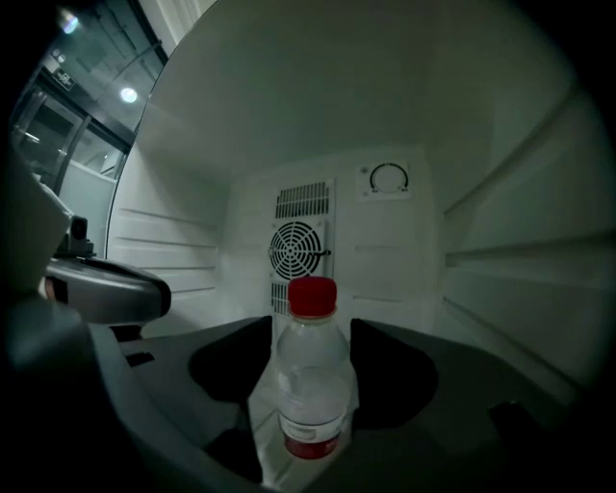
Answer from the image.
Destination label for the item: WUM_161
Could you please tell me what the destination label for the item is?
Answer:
WUM_161
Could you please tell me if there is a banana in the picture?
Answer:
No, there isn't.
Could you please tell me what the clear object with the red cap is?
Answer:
A plastic bottle
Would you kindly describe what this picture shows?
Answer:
A gripper with dark fingers holds a clear plastic bottle with a red cap inside a white, fridge-like compartment with a vent and a dial on its back wall.
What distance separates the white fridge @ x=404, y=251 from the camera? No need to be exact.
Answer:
Roughly 0.17 m.
